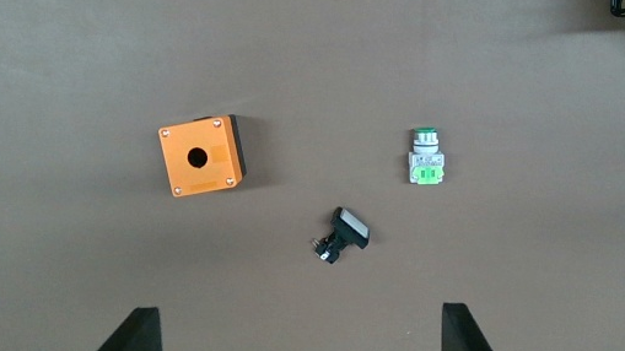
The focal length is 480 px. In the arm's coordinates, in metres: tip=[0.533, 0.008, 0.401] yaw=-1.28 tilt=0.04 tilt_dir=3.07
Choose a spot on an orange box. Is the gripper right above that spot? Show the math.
Orange box: pixel (203, 155)
Going straight down, the gripper lands at: (330, 145)
Offset right in the picture ≈ -0.137 m
Offset up in the picture ≈ 0.000 m
Picture right, in the arm's axes = (cos(yaw), sin(yaw)) = (cos(-1.28), sin(-1.28)) = (0.287, -0.958)
Picture up, in the arm's axes = (-sin(yaw), cos(yaw)) = (0.958, 0.287)
Move = offset right · picture right + offset up · picture up = -0.137 · (0.287, -0.958) + 0.000 · (0.958, 0.287) = (-0.039, 0.131) m
Goal = tip + move = (0.533, 0.008) + (-0.039, 0.131) = (0.494, 0.139) m
Distance to move = √((-0.039)² + 0.131²) = 0.137 m
Lined up (within 0.02 m)? 0.137 ≥ 0.02, so no
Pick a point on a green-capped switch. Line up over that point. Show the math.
Green-capped switch: pixel (426, 161)
Going straight down, the gripper lands at: (330, 145)
Offset right in the picture ≈ 0.111 m
Offset up in the picture ≈ -0.017 m
Picture right, in the arm's axes = (cos(yaw), sin(yaw)) = (cos(-1.28), sin(-1.28)) = (0.287, -0.958)
Picture up, in the arm's axes = (-sin(yaw), cos(yaw)) = (0.958, 0.287)
Move = offset right · picture right + offset up · picture up = 0.111 · (0.287, -0.958) + (-0.017) · (0.958, 0.287) = (0.016, -0.111) m
Goal = tip + move = (0.533, 0.008) + (0.016, -0.111) = (0.549, -0.103) m
Distance to move = √(0.016² + (-0.111)²) = 0.112 m
Already lined up (within 0.02 m)? 0.112 ≥ 0.02, so no
